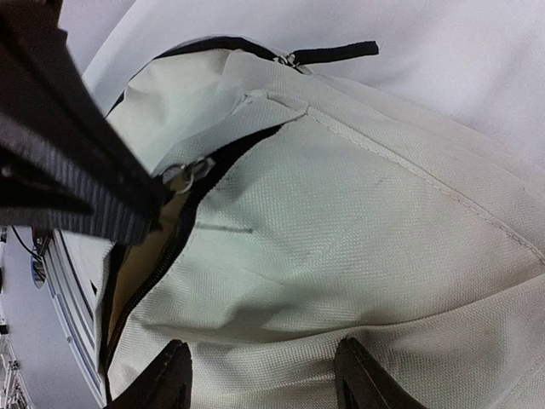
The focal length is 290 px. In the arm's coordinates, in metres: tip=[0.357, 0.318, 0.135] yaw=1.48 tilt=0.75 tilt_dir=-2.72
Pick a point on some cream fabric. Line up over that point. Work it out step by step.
Cream fabric: pixel (358, 213)
Spot straight below the gripper: (272, 352)
Offset right in the image ≈ 0.030 m
Offset up in the image ≈ 0.048 m
Image right, in the arm's axes = (cos(yaw), sin(yaw)) = (cos(1.48), sin(1.48)) = (0.091, 0.996)
Image up, in the arm's axes = (-sin(yaw), cos(yaw)) = (-0.996, 0.091)
Move = offset right * image right + offset up * image up = 0.030 * (0.091, 0.996) + 0.048 * (-0.996, 0.091) = (-0.045, 0.034) m
Goal = tip + move = (0.357, 0.318) + (-0.045, 0.034) = (0.312, 0.352) m
Distance to move = sqrt((-0.045)^2 + 0.034^2) = 0.056 m
Already lined up (within 0.02 m)? 0.056 >= 0.02, so no
